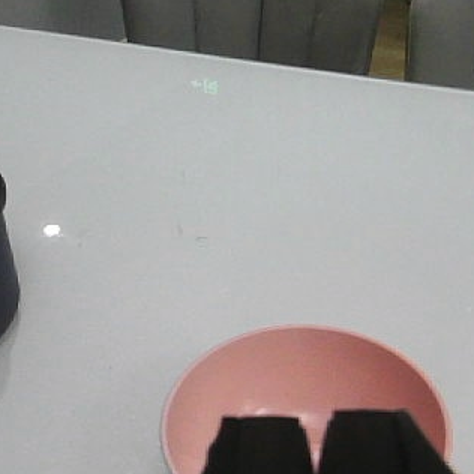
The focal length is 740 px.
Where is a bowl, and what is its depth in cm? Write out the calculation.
Position in the image: (300, 371)
Edge pixels: (163, 418), (431, 382)
Size in pixels = sqrt((431 - 163)^2 + (418 - 382)^2) = 270 px
True size: about 13.4 cm
Distance = focal length * true size / size in pixels = 740 * 13.4 / 270 = 36.7 cm
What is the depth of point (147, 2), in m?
1.304
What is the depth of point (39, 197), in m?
0.622
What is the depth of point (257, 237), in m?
0.582
